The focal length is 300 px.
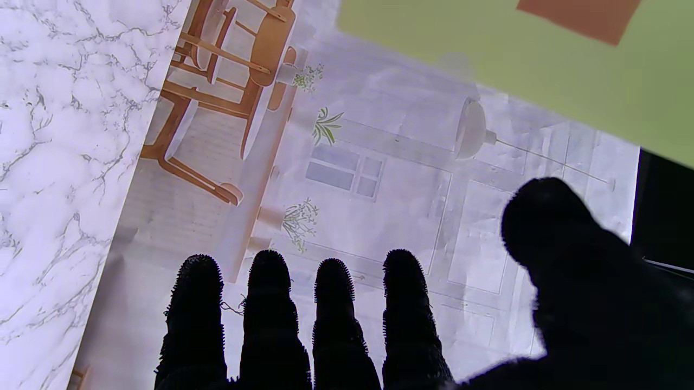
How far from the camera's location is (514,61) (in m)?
0.223

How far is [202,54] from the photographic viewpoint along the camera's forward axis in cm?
55.5

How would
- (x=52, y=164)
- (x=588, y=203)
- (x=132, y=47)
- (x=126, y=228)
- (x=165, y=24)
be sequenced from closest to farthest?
(x=52, y=164) → (x=132, y=47) → (x=165, y=24) → (x=126, y=228) → (x=588, y=203)

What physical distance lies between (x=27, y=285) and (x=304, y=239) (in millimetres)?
378

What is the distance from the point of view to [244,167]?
573 mm

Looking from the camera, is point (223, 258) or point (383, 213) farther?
point (383, 213)

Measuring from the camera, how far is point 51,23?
0.228m

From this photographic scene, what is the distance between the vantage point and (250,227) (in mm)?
562

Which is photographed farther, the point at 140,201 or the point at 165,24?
the point at 140,201

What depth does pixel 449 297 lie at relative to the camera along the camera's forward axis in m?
0.603

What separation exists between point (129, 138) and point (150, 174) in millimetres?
143

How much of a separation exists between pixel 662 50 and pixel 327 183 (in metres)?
0.474

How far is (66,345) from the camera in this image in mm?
386

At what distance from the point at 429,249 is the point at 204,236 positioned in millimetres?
434

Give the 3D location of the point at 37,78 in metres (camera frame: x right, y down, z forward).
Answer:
(-0.242, -0.096, 0.231)

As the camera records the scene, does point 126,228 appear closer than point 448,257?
Yes

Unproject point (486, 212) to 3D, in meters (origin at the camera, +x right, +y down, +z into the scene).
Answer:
(0.316, 0.029, 0.635)

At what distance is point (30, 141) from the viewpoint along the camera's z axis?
0.243 metres

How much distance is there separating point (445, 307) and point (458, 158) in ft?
1.028

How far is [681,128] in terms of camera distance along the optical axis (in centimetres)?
23.4

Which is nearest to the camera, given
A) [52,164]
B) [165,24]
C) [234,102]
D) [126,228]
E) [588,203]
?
[52,164]

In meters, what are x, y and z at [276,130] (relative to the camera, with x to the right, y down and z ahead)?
(-0.127, -0.136, 0.595)

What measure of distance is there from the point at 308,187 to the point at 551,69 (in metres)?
0.438
